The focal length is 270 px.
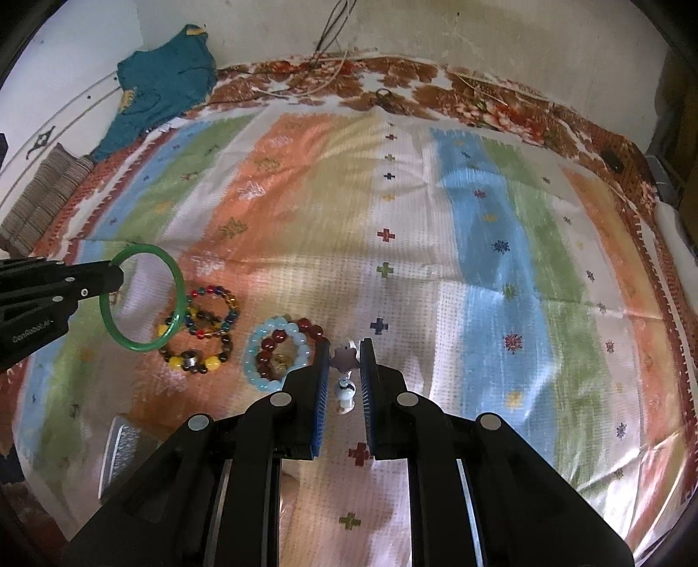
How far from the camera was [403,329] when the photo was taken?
239 millimetres

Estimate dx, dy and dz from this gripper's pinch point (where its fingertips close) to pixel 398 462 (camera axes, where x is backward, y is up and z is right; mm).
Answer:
(-46, -103, 38)

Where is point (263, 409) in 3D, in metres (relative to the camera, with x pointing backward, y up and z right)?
(-0.069, -0.036, -0.025)

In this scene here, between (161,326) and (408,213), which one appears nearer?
(161,326)

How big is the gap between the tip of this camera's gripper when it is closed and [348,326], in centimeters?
11.4

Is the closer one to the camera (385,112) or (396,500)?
(396,500)

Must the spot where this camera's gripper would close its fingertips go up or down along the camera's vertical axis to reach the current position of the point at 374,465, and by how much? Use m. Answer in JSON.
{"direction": "down", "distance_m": 0.102}

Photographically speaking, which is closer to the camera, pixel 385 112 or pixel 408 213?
pixel 408 213

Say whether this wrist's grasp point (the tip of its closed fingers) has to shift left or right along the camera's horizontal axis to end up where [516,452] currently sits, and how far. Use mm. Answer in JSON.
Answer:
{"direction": "right", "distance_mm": 40}

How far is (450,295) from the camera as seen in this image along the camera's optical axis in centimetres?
25.0

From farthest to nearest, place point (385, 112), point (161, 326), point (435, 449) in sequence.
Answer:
point (385, 112)
point (161, 326)
point (435, 449)

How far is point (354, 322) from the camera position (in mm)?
245

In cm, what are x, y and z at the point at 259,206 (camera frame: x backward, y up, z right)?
(-32.8, 10.4, -11.8)

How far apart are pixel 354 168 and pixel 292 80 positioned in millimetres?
497

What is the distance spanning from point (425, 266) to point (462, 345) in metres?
0.087

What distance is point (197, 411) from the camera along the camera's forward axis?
0.645 feet

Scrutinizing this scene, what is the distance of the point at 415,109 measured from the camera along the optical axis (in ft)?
1.689

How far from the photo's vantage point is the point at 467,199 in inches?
13.45

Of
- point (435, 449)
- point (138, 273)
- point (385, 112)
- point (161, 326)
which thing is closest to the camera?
point (435, 449)

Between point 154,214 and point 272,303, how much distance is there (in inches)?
10.39

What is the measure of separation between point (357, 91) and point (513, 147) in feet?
1.312

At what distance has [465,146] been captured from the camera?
428mm

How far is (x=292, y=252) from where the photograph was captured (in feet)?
0.910

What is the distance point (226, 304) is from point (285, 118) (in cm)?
42.4

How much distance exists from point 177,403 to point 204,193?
29.4 cm

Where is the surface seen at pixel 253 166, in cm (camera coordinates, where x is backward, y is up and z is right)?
(-37.4, 18.8, -15.1)

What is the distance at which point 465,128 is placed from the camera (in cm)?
47.8
